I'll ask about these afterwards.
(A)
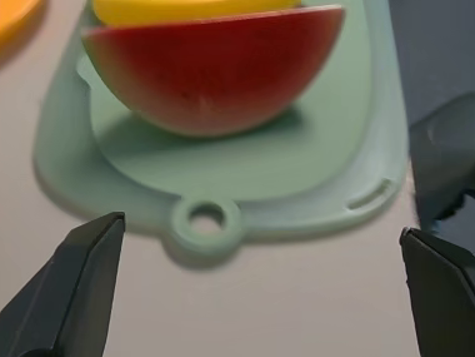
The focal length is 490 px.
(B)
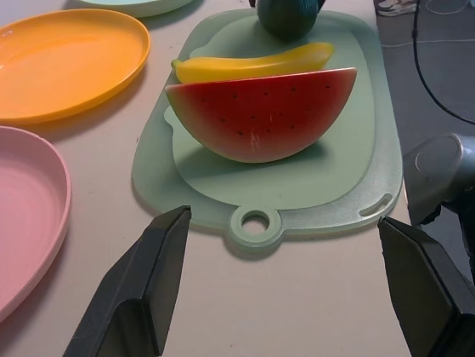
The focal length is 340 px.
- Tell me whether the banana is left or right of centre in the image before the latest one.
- left
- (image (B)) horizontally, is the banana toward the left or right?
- right
